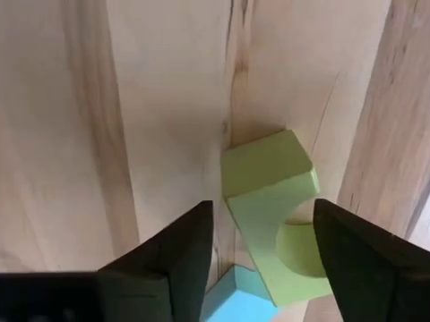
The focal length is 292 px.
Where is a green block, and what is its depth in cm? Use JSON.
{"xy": [270, 215], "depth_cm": 9.4}
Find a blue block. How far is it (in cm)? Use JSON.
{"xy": [239, 295], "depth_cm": 13.9}
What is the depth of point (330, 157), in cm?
11.9
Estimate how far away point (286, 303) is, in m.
0.116
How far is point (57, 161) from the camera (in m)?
0.109
